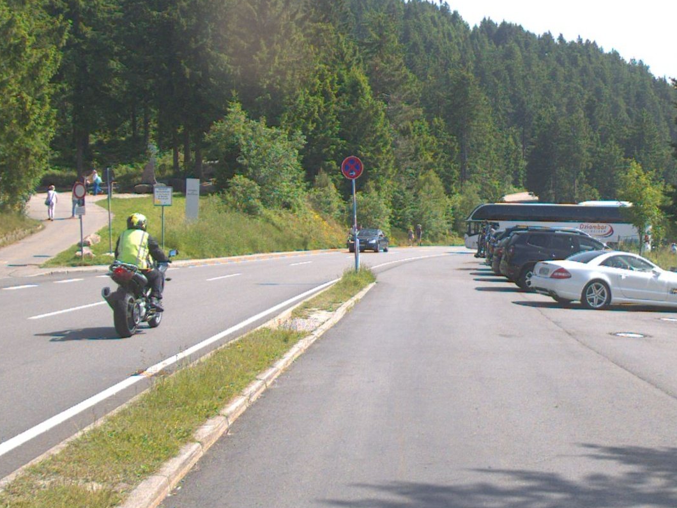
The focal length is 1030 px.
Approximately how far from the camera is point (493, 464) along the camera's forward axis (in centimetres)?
696

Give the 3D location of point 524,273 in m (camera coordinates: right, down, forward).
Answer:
(5.01, 0.52, 27.47)

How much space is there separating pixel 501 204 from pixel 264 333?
58849mm

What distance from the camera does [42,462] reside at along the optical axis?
6.41 meters

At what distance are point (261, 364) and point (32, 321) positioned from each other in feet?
22.5

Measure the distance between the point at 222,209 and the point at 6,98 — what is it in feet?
87.5

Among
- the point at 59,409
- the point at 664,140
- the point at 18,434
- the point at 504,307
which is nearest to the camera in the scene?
the point at 18,434

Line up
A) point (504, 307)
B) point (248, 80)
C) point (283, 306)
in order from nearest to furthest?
1. point (283, 306)
2. point (504, 307)
3. point (248, 80)

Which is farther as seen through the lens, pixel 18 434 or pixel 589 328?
pixel 589 328

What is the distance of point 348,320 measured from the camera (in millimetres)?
18236

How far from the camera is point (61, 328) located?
15.8 m

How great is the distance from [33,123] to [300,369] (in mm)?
28466

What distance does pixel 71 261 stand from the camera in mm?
38983

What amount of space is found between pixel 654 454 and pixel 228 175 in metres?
64.6

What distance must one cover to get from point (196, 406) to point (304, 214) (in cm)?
7046

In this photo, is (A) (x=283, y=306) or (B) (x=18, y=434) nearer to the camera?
(B) (x=18, y=434)

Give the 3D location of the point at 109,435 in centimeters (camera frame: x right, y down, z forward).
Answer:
(-151, 114, 703)

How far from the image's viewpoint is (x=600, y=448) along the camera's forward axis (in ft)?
23.7

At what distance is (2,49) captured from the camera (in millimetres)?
40097

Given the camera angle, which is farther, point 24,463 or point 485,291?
point 485,291

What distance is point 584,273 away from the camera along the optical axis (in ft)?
75.0

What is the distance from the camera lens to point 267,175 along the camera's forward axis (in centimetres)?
7284

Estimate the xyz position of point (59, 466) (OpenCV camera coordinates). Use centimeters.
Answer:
(-166, 121, 640)
